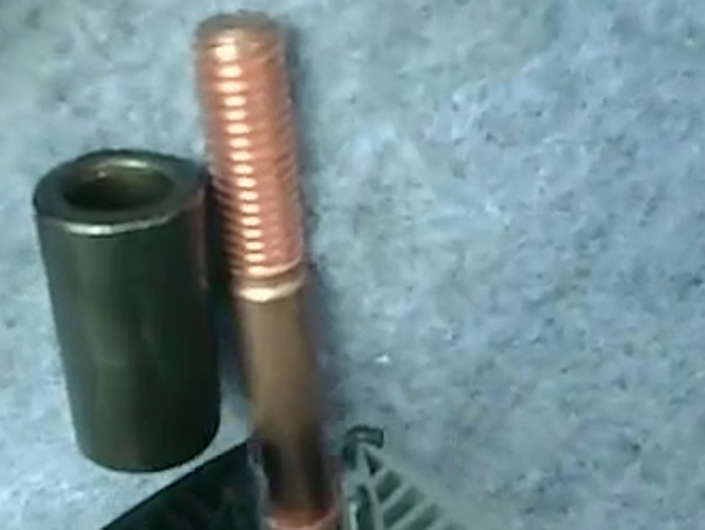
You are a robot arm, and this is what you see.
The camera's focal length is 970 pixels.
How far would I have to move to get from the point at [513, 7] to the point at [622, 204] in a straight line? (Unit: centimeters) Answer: About 3.0 cm, straight-line.
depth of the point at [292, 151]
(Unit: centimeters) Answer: Maybe 10.6 cm.
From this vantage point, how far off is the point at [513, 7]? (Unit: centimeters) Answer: The point at [513, 7] sits about 10.4 cm away.
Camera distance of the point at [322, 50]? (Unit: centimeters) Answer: The depth is 10.4 cm.
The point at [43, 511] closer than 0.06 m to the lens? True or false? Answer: False.
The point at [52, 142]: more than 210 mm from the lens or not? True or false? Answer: False.
